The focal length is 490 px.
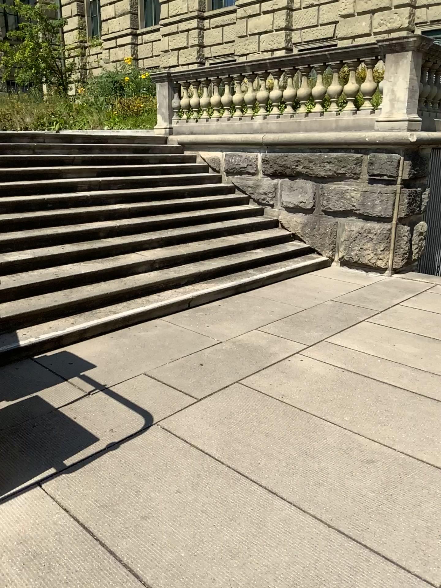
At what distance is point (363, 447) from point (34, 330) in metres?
2.88

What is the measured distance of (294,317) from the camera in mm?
4777

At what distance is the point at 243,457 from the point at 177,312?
8.10 feet

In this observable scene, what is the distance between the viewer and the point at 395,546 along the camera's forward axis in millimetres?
2020

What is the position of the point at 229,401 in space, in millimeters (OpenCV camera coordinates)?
(66, 741, 3166)

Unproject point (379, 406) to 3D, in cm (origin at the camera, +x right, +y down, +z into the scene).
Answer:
(102, 76, 312)

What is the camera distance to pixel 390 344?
13.4 feet

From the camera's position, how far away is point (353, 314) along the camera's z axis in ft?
15.7

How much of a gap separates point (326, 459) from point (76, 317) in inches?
109

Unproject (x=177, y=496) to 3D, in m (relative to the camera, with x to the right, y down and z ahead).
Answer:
(-0.20, 0.97, 2.28)

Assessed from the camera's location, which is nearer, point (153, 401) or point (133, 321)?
point (153, 401)

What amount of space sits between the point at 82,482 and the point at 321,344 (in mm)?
2350

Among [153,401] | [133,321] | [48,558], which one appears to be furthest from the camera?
[133,321]

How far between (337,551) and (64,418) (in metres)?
1.74

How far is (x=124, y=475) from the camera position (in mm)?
2430

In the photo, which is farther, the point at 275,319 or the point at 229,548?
the point at 275,319

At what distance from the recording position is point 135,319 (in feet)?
15.4

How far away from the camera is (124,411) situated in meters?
3.04

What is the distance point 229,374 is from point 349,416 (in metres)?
0.93

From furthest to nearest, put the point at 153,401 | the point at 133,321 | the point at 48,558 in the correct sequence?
1. the point at 133,321
2. the point at 153,401
3. the point at 48,558

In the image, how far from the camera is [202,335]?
14.1 ft

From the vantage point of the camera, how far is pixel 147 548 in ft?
6.51
